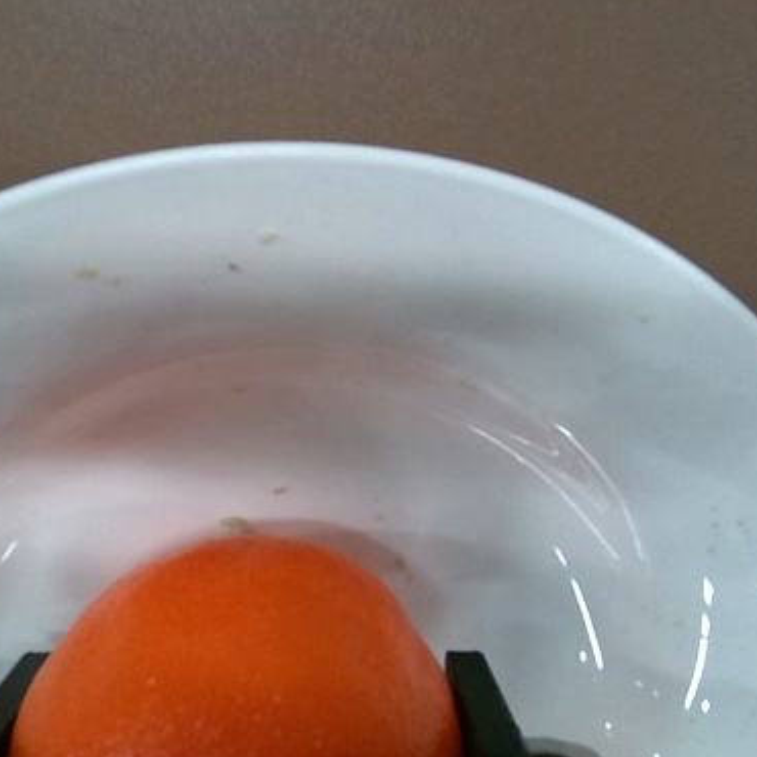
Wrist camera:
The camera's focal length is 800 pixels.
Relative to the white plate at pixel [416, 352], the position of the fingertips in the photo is lower.
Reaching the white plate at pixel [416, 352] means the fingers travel 3.0 centimetres right, 6.9 centimetres up and 2.0 centimetres back.
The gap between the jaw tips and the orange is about 6.3 centimetres.
